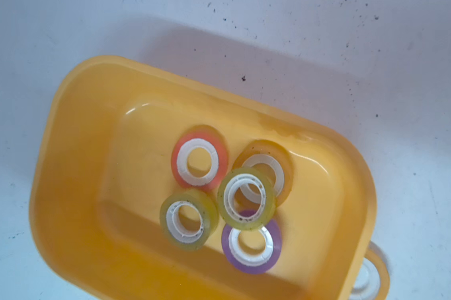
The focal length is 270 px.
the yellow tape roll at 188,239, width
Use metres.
roughly 0.047 metres
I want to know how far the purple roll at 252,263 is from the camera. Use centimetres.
roughly 23.5 centimetres
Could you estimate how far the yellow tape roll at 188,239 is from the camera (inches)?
roughly 9.3 inches
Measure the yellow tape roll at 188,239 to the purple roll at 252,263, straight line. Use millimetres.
roughly 59 millimetres
